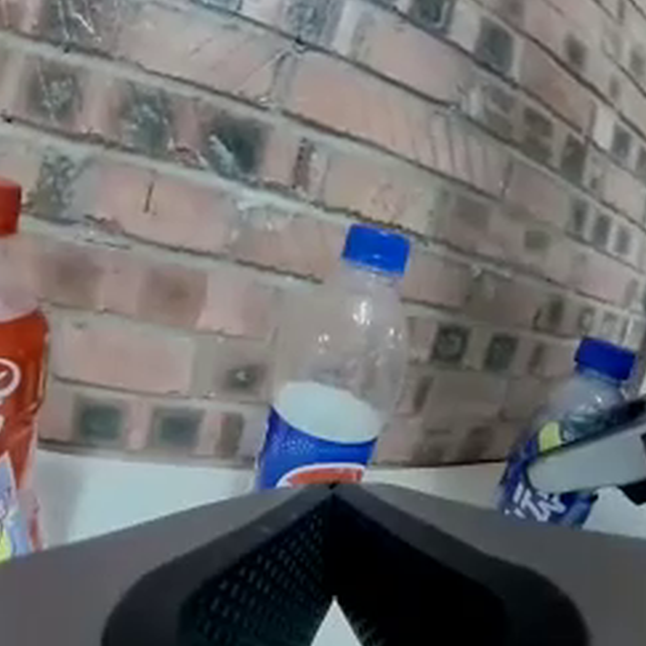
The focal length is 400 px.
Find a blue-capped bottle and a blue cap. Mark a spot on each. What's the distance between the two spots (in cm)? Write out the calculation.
Blue-capped bottle: pixel (344, 349), depth ≈ 17.8 cm
Blue cap: pixel (378, 251), depth ≈ 17.9 cm
Offset across the image ≈ 4.7 cm
Depth offset = 17.9 - 17.8 = 0.1 cm
Distance = √(offset across the image² + depth offset²) = √(4.7² + 0.1²) = 4.7 cm
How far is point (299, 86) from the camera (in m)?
0.301
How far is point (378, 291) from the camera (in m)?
0.184
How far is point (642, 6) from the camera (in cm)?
44.2
